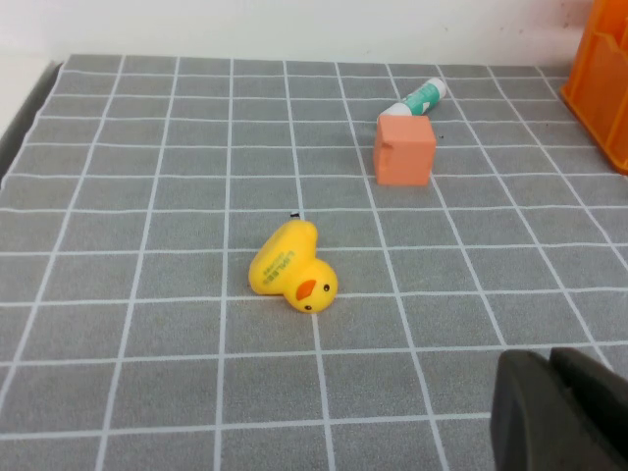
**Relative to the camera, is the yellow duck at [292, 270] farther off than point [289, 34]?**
no

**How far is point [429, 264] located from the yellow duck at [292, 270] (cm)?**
about 10 centimetres

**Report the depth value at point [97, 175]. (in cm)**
about 41 centimetres

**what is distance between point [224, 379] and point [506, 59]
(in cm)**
about 46 centimetres

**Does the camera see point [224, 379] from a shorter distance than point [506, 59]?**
yes

